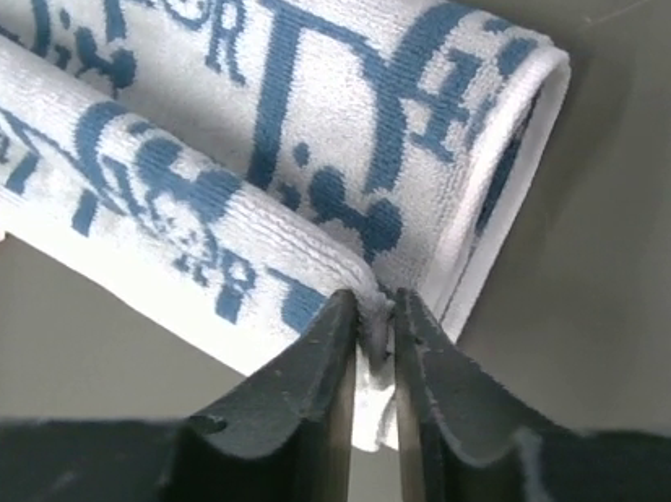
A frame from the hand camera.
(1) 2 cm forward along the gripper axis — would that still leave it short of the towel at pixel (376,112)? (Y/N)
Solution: Y
